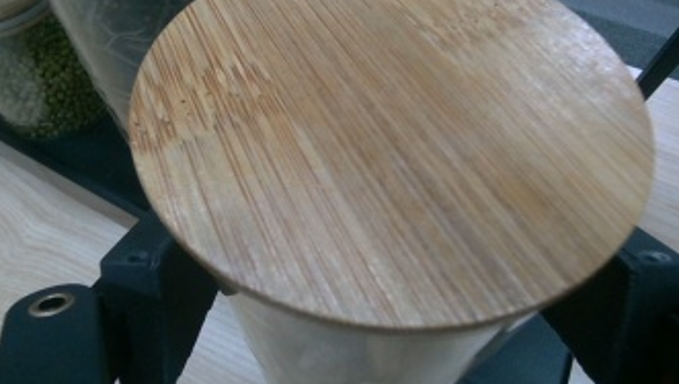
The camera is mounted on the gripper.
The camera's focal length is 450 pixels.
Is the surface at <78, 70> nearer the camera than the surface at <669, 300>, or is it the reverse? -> the surface at <669, 300>
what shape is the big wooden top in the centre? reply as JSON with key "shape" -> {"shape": "round"}
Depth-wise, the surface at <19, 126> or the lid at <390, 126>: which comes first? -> the lid at <390, 126>
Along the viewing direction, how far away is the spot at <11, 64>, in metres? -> 0.212 m
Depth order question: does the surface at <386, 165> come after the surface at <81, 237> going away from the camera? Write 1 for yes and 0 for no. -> 0
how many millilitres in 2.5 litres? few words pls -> 2500 millilitres
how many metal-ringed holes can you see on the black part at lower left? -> There is one metal-ringed hole.
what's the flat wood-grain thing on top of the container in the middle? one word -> Lid
